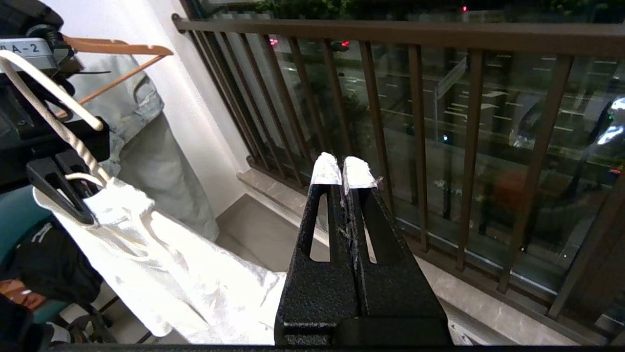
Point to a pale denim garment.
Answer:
(127, 107)

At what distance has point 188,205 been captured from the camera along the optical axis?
0.91 meters

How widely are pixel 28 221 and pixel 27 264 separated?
0.15 m

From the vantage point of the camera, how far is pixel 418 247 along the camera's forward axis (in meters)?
1.09

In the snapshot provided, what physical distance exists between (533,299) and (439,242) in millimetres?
290

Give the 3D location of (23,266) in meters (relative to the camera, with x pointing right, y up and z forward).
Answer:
(-0.742, -0.229, 0.789)

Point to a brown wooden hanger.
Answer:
(121,48)

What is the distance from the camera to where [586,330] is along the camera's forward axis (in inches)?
30.82

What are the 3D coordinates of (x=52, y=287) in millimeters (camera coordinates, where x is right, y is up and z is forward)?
(-659, -280, 779)

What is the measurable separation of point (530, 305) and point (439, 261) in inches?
10.44

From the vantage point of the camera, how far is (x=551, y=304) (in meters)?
0.83

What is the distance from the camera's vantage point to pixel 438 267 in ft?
3.43

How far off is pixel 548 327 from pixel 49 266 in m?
1.33

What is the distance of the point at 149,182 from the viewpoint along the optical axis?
821mm

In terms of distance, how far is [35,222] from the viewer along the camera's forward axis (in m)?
0.89

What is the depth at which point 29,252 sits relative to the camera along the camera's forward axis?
81.7cm

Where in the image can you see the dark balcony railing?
(415, 98)
